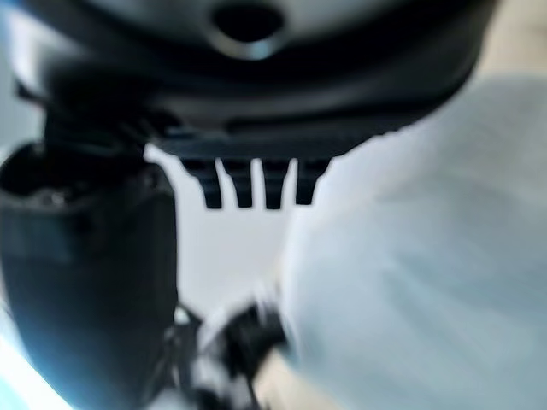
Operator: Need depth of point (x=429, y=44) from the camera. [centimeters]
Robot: 4.7cm
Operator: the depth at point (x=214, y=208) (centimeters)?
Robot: 13.2cm
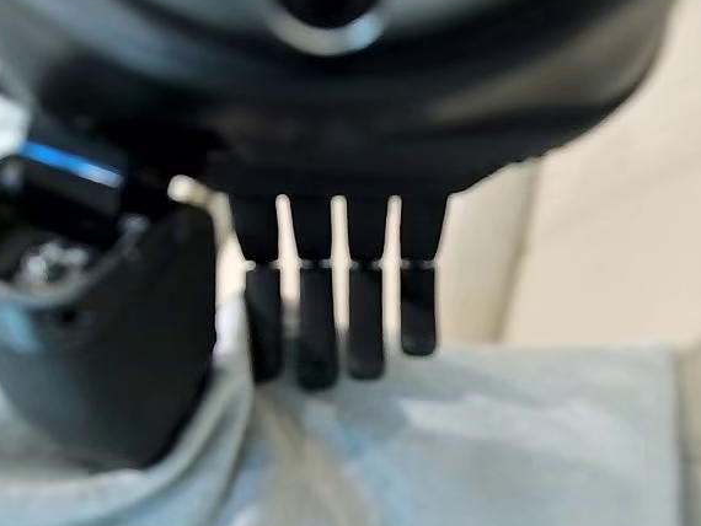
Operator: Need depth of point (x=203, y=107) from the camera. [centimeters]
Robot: 5.2cm
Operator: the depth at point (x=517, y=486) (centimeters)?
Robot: 10.3cm
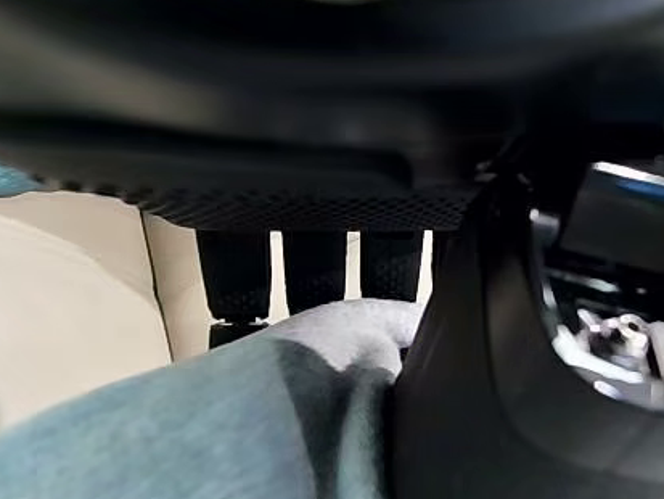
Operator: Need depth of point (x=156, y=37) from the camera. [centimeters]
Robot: 5.3cm
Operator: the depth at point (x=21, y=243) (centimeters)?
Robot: 37.7cm
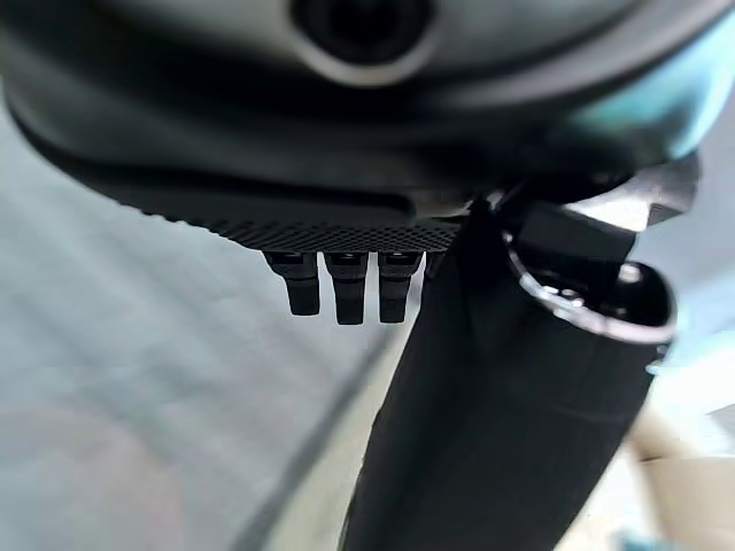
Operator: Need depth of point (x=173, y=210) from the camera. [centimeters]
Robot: 6.8cm
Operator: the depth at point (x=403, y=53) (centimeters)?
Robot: 4.6cm
